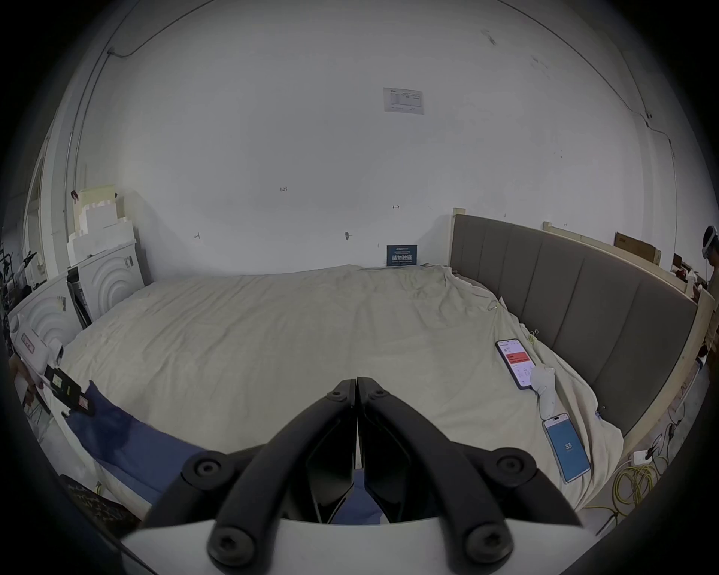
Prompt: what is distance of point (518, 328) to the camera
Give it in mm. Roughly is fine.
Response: 493

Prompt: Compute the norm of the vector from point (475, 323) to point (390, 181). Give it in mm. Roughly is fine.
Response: 843

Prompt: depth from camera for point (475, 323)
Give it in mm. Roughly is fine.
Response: 578

